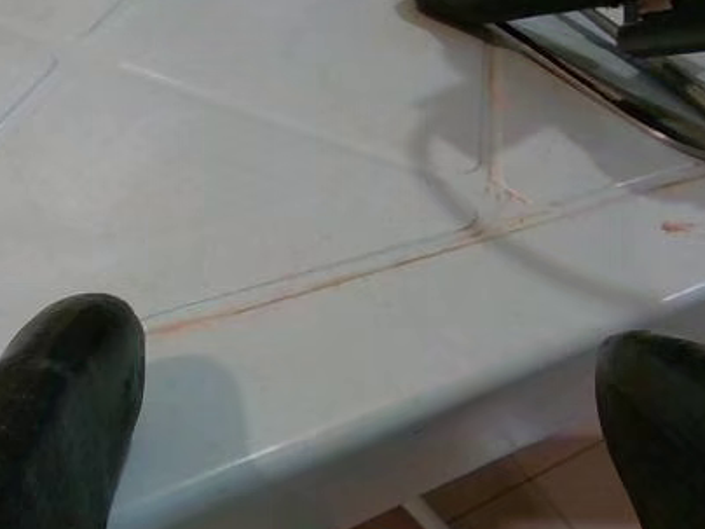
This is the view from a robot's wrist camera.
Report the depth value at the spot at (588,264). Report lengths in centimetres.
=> 15.9 cm
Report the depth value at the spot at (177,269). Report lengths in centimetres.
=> 13.6 cm
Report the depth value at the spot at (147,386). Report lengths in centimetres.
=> 11.5 cm
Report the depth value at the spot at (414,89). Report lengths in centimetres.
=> 20.1 cm
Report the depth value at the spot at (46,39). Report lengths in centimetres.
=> 19.0 cm
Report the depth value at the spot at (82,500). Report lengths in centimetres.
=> 7.5 cm
